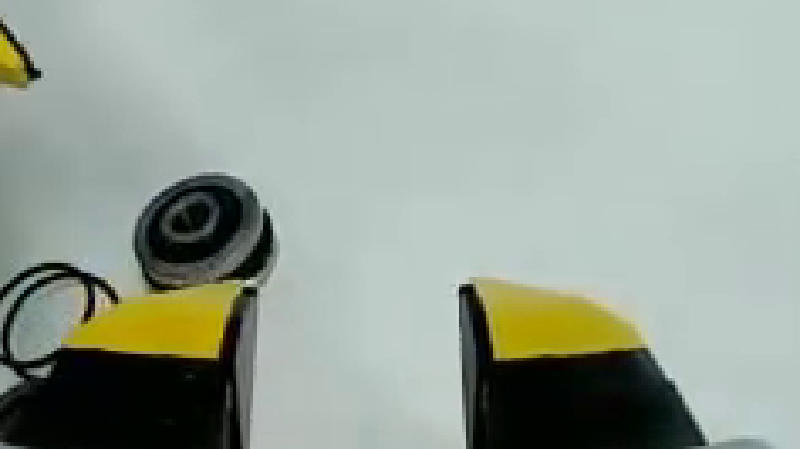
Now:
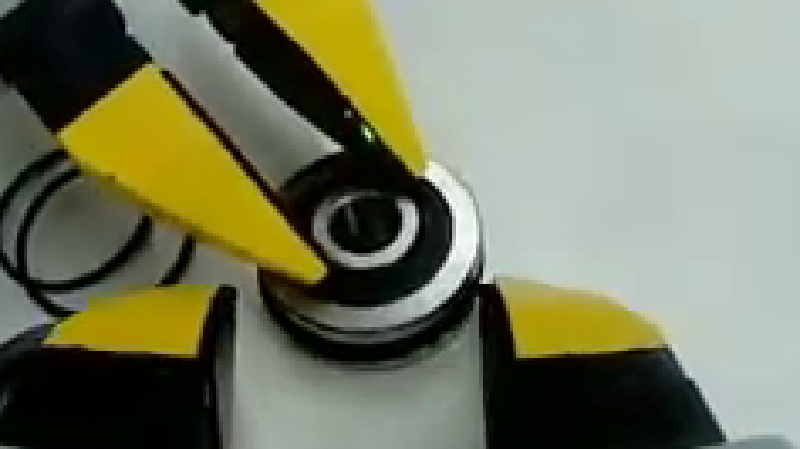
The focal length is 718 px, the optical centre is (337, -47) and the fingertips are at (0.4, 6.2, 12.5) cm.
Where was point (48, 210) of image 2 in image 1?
[26, 312]
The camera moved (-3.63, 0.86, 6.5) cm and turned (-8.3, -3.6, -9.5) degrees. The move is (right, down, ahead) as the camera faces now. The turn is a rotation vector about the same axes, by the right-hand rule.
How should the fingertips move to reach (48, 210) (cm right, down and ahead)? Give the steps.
In image 1: (26, 312)
Lens distortion: too large to triangulate
Depth by eye ≈ 15.6 cm
Right of the camera ≈ -7.0 cm
Down from the camera ≈ 6.3 cm
From the fingertips = (right, down, depth) − fingertips = (-7.0, 6.3, 15.6) − (0.4, 6.2, 12.5) = (-7.4, 0.1, 3.1) cm
Would closing now pinch that exact spot? no
